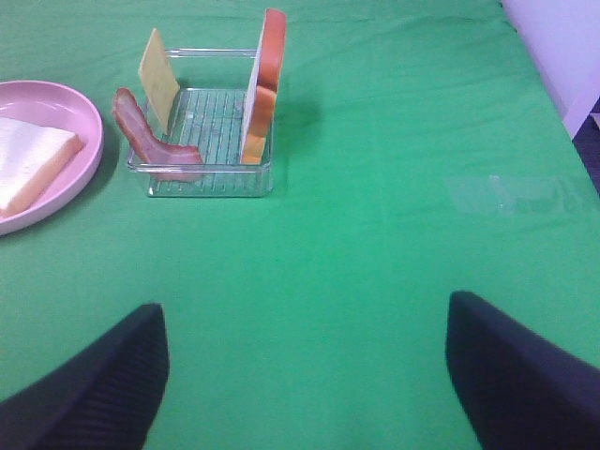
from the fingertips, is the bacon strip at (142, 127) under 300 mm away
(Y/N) N
